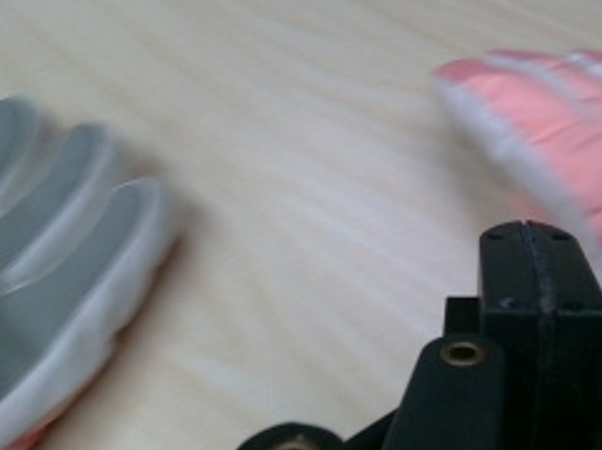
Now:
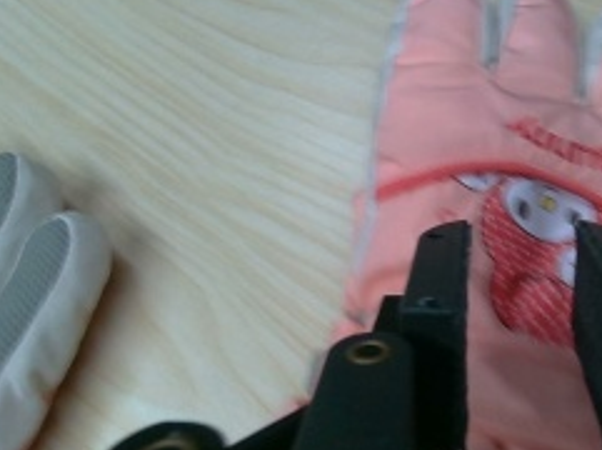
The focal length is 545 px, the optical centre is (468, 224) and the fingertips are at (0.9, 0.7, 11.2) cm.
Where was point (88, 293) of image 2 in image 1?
[159, 251]
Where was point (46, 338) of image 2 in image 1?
[124, 284]
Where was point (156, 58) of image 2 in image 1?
[217, 63]
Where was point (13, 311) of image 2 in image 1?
[94, 257]
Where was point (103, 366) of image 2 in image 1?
[162, 319]
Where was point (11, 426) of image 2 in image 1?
[82, 358]
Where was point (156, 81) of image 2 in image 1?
[217, 82]
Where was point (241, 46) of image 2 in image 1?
[297, 62]
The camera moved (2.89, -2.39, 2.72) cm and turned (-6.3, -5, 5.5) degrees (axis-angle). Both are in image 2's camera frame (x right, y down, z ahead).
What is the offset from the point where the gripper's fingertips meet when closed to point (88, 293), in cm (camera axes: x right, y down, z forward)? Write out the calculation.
In image 1: (159, 251)
Lens distortion: small
Without the rotation = (159, 251) rotated by (6.3, 5, -5.5) degrees = (221, 217)
Disparity in x = 221 - 88 = 133 px
Pixels from centre = 221 - 468 = -247 px
Depth = (focal length × move right - pixels from centre × move ahead) / disparity = (545 × 2.89 - (-247) × 2.72) / 133 = (1575.05 - (-671.84)) / 133 = 2246.89 / 133 = 16.9 cm
Right of the camera = (x - centre x) × depth / focal length = (88 - 468) × 16.9 / 545 = -11.8 cm
Down from the camera = (y - centre y) × depth / focal length = (293 - 224) × 16.9 / 545 = 2.1 cm
From the fingertips = (right, down, depth) - fingertips = (-11.8, 2.1, 16.9) - (0.9, 0.7, 11.2) = (-12.7, 1.4, 5.7) cm
Would the fingertips close on that exact spot? no
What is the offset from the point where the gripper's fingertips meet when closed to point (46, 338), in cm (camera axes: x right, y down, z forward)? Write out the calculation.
In image 1: (124, 284)
Lens distortion: small
Without the rotation = (124, 284) rotated by (6.3, 5, -5.5) degrees = (194, 251)
Disparity in x = 194 - 46 = 148 px
Pixels from centre = 194 - 468 = -274 px
Depth = (focal length × move right - pixels from centre × move ahead) / disparity = (545 × 2.89 - (-274) × 2.72) / 148 = (1575.05 - (-745.28)) / 148 = 2320.33 / 148 = 15.7 cm
Right of the camera = (x - centre x) × depth / focal length = (46 - 468) × 15.7 / 545 = -12.2 cm
Down from the camera = (y - centre y) × depth / focal length = (338 - 224) × 15.7 / 545 = 3.3 cm
From the fingertips = (right, down, depth) - fingertips = (-12.2, 3.3, 15.7) - (0.9, 0.7, 11.2) = (-13.1, 2.6, 4.5) cm
Would the fingertips close on that exact spot? no
